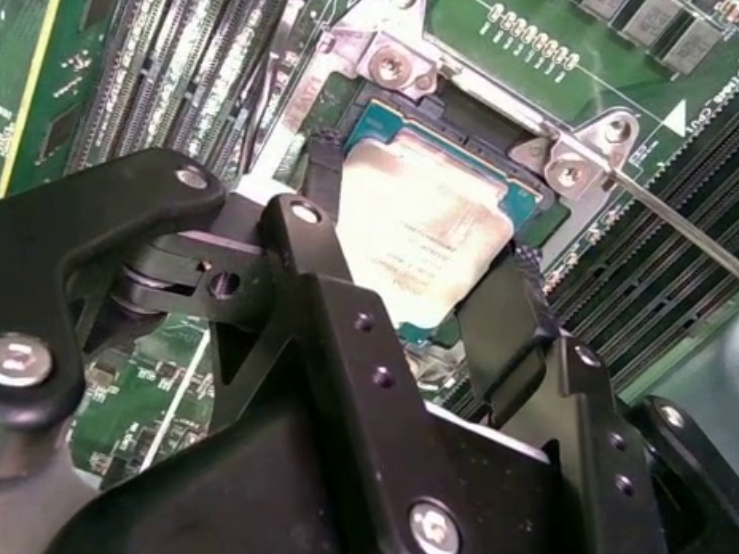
The estimated depth of the cpu at pixel <424, 230> from the camera is 14.5 cm.
The estimated depth of the spot at <77, 45> from the camera is 11.5 cm.
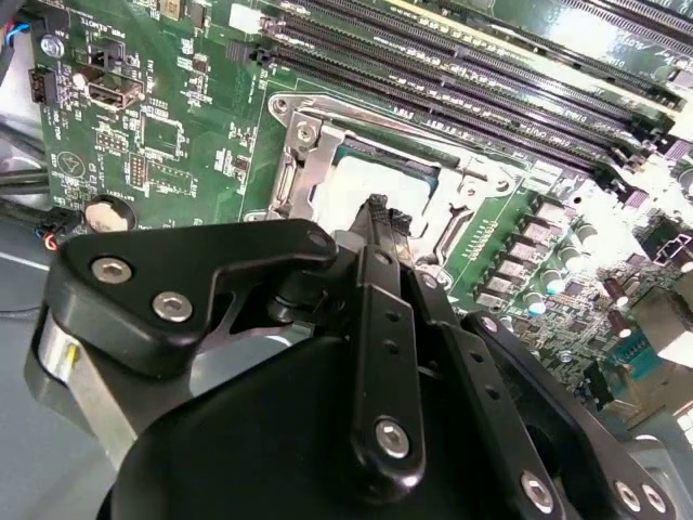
The estimated depth of the spot at <214, 242> from the camera is 9.2 cm.
The estimated depth of the cpu cover at pixel <315, 146> from the camera is 16.9 cm.
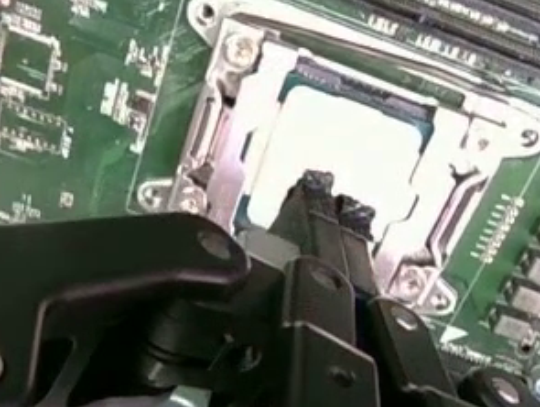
The estimated depth of the cpu at pixel <348, 145> from the camera is 20.1 cm.
The estimated depth of the spot at <304, 120> from the camera is 20.0 cm.
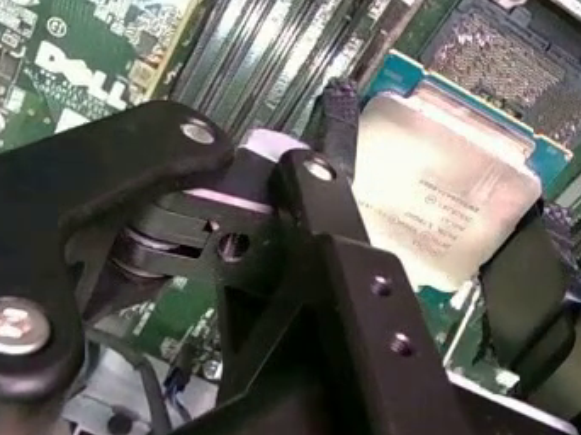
The estimated depth of the cpu at pixel <435, 218> from the camera is 14.7 cm.
The estimated depth of the spot at <451, 97> from the camera is 13.6 cm.
